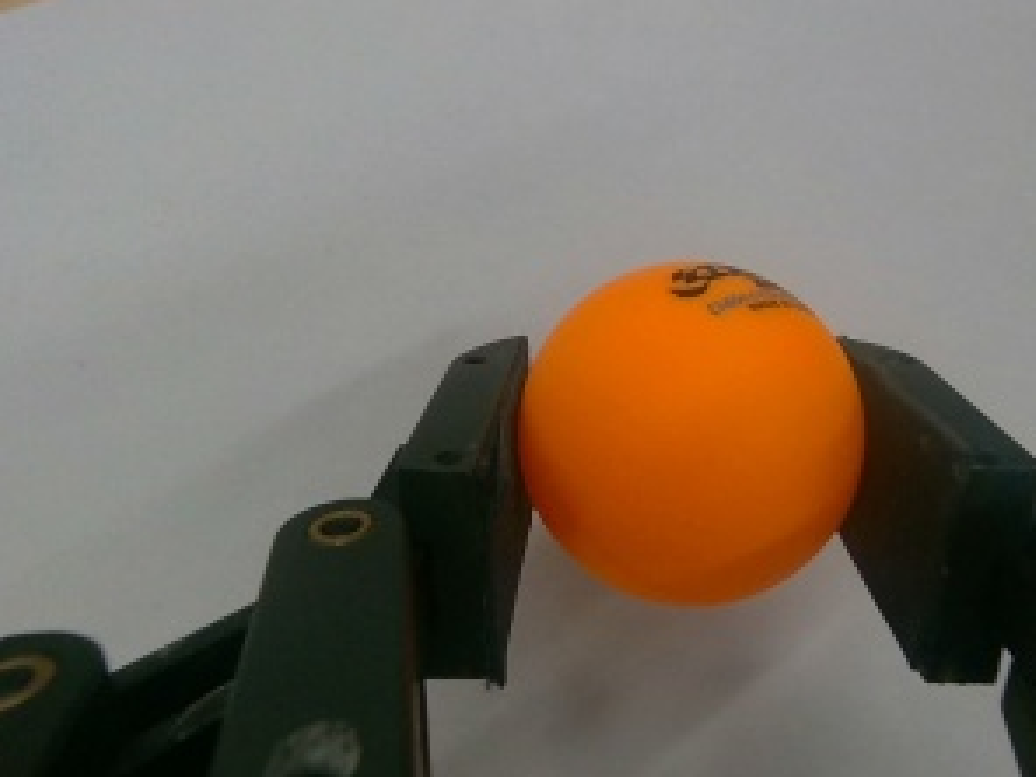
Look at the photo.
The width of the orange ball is 33 millimeters.
